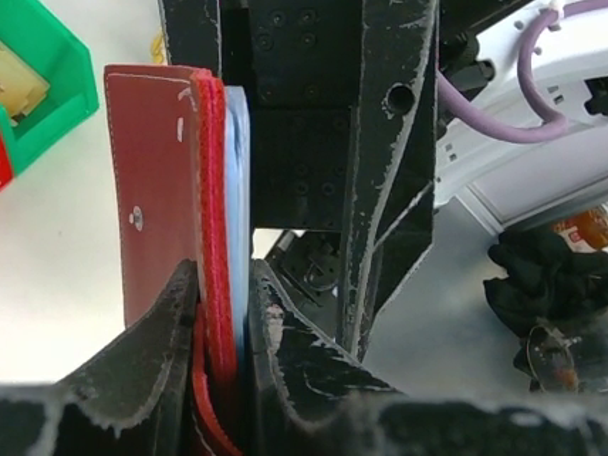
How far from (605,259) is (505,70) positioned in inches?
28.34

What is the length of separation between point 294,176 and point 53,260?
1.209 ft

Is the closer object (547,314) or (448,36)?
(448,36)

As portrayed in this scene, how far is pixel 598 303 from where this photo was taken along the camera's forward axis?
0.921 meters

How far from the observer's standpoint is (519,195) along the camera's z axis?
976 mm

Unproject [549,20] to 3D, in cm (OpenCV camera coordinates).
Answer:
(14.1, -12.2, 36.9)

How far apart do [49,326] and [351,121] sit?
15.43 inches

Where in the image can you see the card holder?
(152, 181)

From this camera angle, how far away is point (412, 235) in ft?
0.717

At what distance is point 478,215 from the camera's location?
0.985 meters

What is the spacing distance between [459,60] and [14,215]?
39.0cm

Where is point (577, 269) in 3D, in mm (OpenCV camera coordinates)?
(391, 57, 945)

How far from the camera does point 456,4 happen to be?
10.15 inches

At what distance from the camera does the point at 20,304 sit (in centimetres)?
48.9

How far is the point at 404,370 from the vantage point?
29.56 inches

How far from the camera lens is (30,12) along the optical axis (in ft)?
1.705

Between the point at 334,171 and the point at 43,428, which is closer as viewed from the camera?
the point at 43,428

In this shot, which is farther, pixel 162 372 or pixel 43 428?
pixel 162 372
